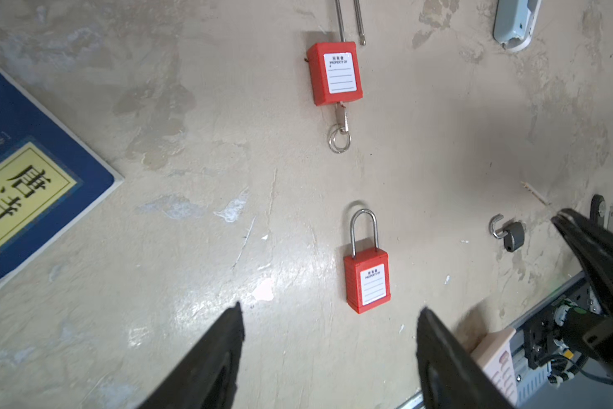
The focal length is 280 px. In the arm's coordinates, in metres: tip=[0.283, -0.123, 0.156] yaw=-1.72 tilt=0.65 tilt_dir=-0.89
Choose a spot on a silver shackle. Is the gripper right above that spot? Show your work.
Silver shackle: pixel (363, 211)
Going straight down, the gripper lands at: (244, 234)
Offset right in the picture ≈ 0.113 m
Offset up in the picture ≈ 0.009 m
Picture right, in the arm's axes = (cos(yaw), sin(yaw)) = (cos(-1.72), sin(-1.72)) = (-0.149, -0.989)
Picture up, in the arm's axes = (-sin(yaw), cos(yaw)) = (0.989, -0.149)
Move = offset right · picture right + offset up · picture up = 0.113 · (-0.149, -0.989) + 0.009 · (0.989, -0.149) = (-0.008, -0.113) m
New position = tip + move = (0.283, -0.123) + (-0.008, -0.113) = (0.275, -0.236) m
Distance to move = √((-0.008)² + (-0.113)²) = 0.113 m
Lined up (within 0.02 m)? 0.113 ≥ 0.02, so no
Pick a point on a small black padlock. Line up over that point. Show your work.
Small black padlock: pixel (512, 232)
Going straight down, the gripper lands at: (244, 234)
Offset right in the picture ≈ 0.354 m
Offset up in the picture ≈ -0.035 m
Picture right, in the arm's axes = (cos(yaw), sin(yaw)) = (cos(-1.72), sin(-1.72)) = (-0.149, -0.989)
Picture up, in the arm's axes = (-sin(yaw), cos(yaw)) = (0.989, -0.149)
Move = offset right · picture right + offset up · picture up = 0.354 · (-0.149, -0.989) + (-0.035) · (0.989, -0.149) = (-0.087, -0.345) m
New position = tip + move = (0.283, -0.123) + (-0.087, -0.345) = (0.196, -0.468) m
Distance to move = √((-0.087)² + (-0.345)²) = 0.356 m
Lined up before the move (within 0.02 m)? 0.356 ≥ 0.02, so no
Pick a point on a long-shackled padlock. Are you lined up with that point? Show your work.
Long-shackled padlock: pixel (330, 57)
Going straight down, the gripper lands at: (244, 234)
Offset right in the picture ≈ 0.065 m
Offset up in the picture ≈ 0.133 m
Picture right, in the arm's axes = (cos(yaw), sin(yaw)) = (cos(-1.72), sin(-1.72)) = (-0.149, -0.989)
Picture up, in the arm's axes = (-sin(yaw), cos(yaw)) = (0.989, -0.149)
Move = offset right · picture right + offset up · picture up = 0.065 · (-0.149, -0.989) + 0.133 · (0.989, -0.149) = (0.122, -0.084) m
New position = tip + move = (0.283, -0.123) + (0.122, -0.084) = (0.405, -0.207) m
Distance to move = √(0.122² + (-0.084)²) = 0.148 m
Lined up (within 0.02 m)? 0.148 ≥ 0.02, so no
